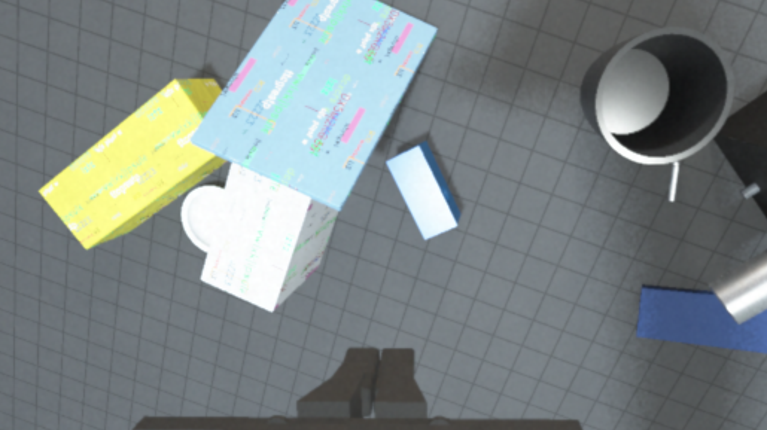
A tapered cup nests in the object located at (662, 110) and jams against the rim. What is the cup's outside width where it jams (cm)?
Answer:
approx. 6.3 centimeters
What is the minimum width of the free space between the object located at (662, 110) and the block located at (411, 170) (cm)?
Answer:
approx. 11.5 centimeters
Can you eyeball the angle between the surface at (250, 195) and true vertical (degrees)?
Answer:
approx. 90 deg
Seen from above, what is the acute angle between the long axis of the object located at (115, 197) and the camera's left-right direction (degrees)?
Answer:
approx. 34 deg
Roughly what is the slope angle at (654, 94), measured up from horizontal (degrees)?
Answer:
approx. 0 deg
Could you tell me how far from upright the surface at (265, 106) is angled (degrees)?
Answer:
approx. 49 deg
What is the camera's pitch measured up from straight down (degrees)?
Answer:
approx. 20 deg
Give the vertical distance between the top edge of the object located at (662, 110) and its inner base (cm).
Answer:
approx. 10.4 centimeters
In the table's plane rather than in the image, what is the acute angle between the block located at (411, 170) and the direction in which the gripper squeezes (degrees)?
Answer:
approx. 63 deg
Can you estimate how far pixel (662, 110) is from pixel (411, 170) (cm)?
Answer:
approx. 18.6 centimeters
